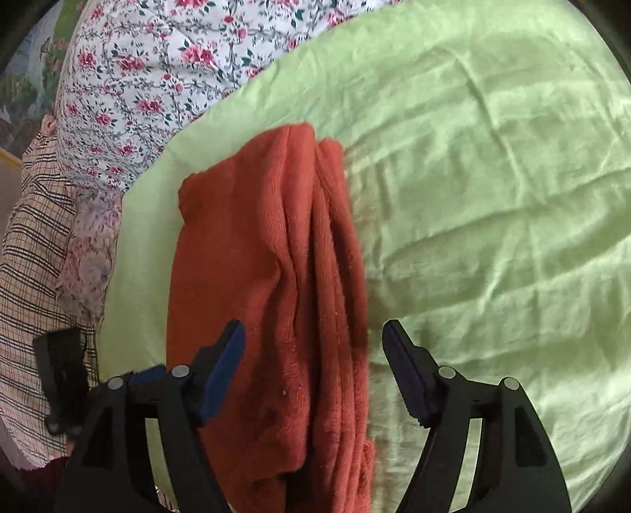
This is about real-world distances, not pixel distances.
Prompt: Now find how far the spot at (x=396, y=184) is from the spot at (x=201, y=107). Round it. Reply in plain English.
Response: ~38 cm

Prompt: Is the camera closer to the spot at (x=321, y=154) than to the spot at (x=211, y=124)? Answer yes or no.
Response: yes

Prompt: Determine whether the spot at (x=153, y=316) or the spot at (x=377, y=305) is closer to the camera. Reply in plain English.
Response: The spot at (x=377, y=305).

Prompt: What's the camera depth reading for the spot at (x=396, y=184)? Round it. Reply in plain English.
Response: Maybe 14 cm.

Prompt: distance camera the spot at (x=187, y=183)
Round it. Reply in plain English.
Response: I'd say 26 cm.

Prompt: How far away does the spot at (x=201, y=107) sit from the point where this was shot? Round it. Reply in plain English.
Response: It's about 33 cm away.

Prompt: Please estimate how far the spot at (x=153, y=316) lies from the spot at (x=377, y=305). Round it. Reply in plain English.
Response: About 37 cm.

